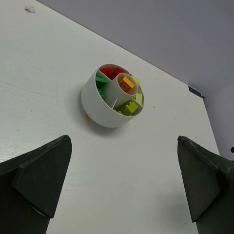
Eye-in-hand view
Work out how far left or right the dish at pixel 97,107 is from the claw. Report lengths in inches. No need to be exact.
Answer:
3 inches to the left or so.
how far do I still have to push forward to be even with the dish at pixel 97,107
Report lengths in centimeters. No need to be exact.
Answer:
Around 21 centimeters to go.
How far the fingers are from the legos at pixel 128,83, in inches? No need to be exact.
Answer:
approx 13 inches
